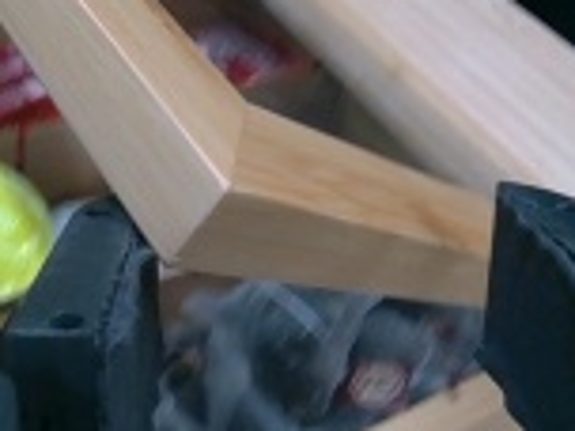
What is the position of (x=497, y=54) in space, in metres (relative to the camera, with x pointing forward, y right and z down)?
(0.534, 0.135, -0.104)

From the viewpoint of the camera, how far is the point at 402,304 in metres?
0.274

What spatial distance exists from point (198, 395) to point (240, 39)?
18.2cm

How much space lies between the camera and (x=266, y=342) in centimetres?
23.4

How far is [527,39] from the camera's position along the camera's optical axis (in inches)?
22.04

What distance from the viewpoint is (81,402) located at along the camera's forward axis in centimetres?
7.1

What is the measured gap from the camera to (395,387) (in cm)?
24.6

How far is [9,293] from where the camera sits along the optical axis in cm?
22.8

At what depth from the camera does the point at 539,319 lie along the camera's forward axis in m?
0.087

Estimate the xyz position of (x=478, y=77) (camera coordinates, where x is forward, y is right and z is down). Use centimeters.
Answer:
(50.8, 11.7, -8.5)

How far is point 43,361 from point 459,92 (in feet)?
1.462

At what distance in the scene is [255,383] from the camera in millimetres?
231

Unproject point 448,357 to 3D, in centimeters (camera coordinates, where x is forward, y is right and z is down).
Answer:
(26.0, 5.0, 4.4)

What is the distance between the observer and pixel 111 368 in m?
0.072
